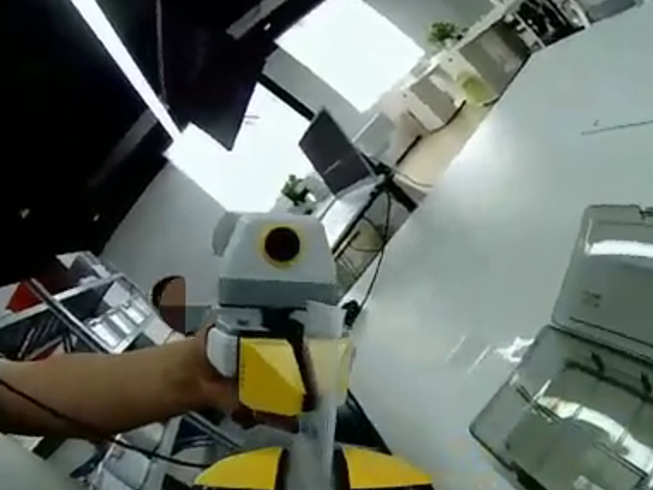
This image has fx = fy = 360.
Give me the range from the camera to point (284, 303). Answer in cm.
about 23.0 cm
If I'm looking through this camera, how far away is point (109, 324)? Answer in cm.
about 213.0 cm
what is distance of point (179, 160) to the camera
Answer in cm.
about 390.4 cm
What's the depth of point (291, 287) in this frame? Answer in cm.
about 23.0 cm
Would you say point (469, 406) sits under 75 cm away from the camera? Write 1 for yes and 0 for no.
1
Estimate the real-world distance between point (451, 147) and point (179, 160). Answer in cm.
about 301.9 cm
